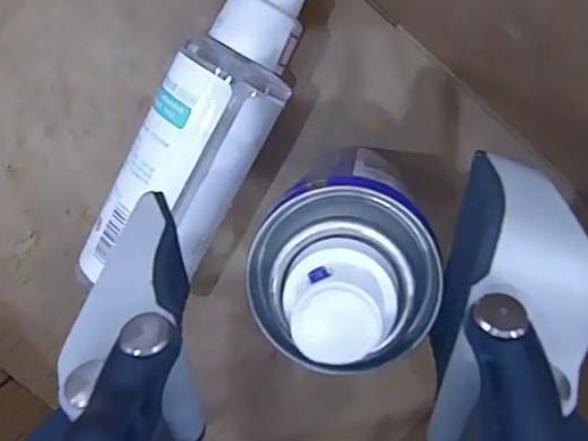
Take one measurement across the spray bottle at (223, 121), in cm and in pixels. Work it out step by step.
Actual span ~ 3.8 cm
Opposite edges: (160, 87), (263, 142)
Span in the image = sqrt((263 - 160)**2 + (142 - 87)**2) = 117 px
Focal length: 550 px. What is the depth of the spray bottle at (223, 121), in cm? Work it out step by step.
Depth = focal length * actual span / span in the image = 550 * 3.8 / 117 = 17.9 cm
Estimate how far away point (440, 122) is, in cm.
21.3
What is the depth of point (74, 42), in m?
0.21
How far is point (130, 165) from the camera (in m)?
0.18
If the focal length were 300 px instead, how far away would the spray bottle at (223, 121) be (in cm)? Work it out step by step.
Depth = focal length * actual span / span in the image = 300 * 3.8 / 117 = 9.7 cm
